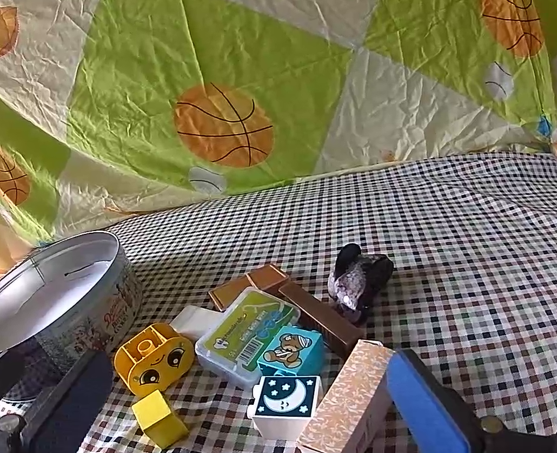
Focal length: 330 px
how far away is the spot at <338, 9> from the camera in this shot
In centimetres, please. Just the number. 42.6
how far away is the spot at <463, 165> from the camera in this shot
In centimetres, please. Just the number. 47.2
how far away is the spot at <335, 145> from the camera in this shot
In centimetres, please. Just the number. 54.2
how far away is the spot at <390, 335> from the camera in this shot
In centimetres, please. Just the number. 24.2
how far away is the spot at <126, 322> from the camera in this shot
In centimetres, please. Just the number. 31.7
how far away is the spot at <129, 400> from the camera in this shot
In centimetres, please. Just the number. 22.9
